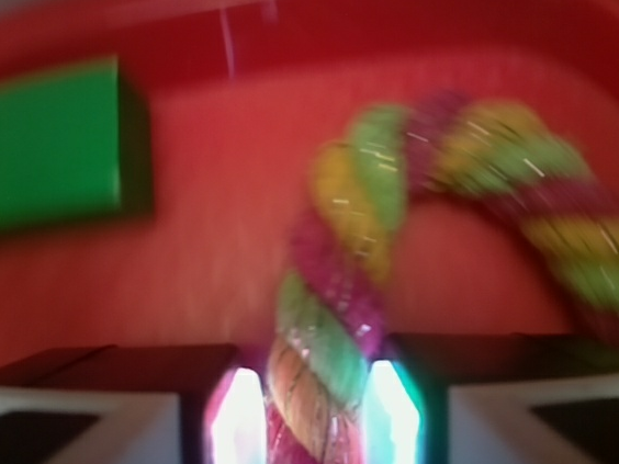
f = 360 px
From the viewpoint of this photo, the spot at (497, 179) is 0.08 meters away.
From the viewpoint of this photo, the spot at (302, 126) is 0.08 meters away.
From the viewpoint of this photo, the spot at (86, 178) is 0.06 meters away.
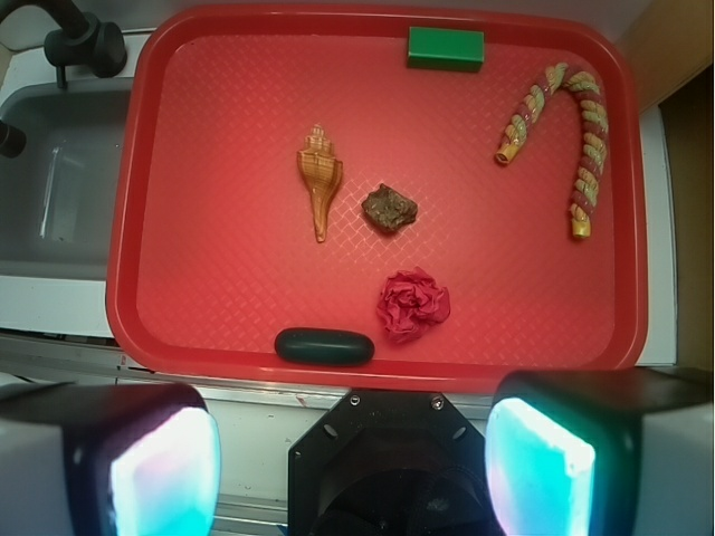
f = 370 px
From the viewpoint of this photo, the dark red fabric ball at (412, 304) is 0.25 meters away.
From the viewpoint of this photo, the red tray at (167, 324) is 0.29 meters away.
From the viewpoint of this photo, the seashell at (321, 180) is 0.27 meters away.
